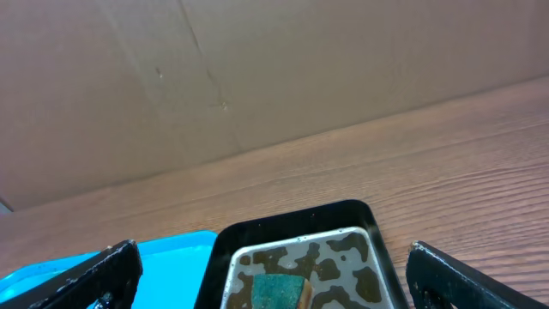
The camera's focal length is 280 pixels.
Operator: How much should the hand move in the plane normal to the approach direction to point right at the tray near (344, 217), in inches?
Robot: 3.3 inches right / 5.3 inches down
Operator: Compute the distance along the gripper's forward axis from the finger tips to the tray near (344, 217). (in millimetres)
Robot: ~196 millimetres
